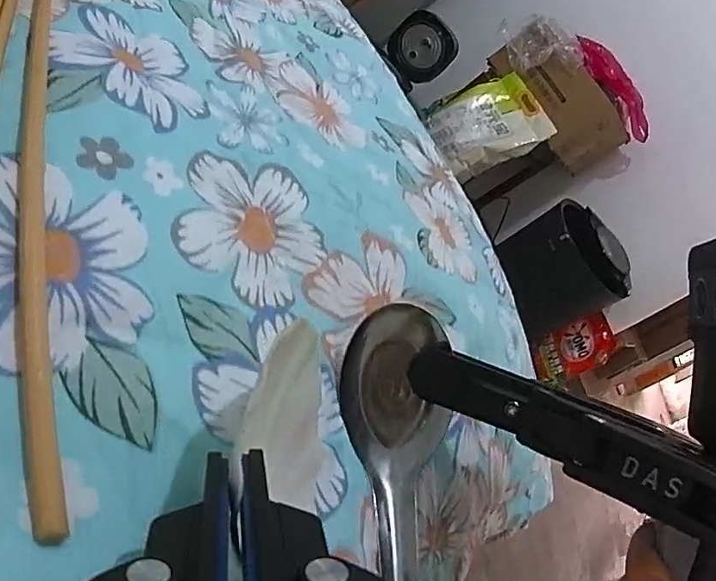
Query: If I drew a straight line from the surface at <293, 490> to the surface at <364, 267>, how long would it be?
Result: Approximately 0.112 m.
Query: I want to know how far the surface at <293, 490> is from the camera.
Result: Approximately 0.141 m.
Query: Does the surface at <558, 403> lie farther from the camera than the surface at <364, 267>? Answer yes or no.
Result: No.
Query: what depth is the surface at <672, 468> at
Result: Approximately 0.132 m.
Query: Estimate the distance between the camera and the surface at <316, 364>.
Result: Approximately 0.157 m.
Query: What's the distance to the surface at <532, 279> from the camera position?
Result: Approximately 1.644 m.
Query: What is the Euclidean distance between the surface at <316, 364> and the surface at <455, 70>?
Result: Approximately 2.313 m.
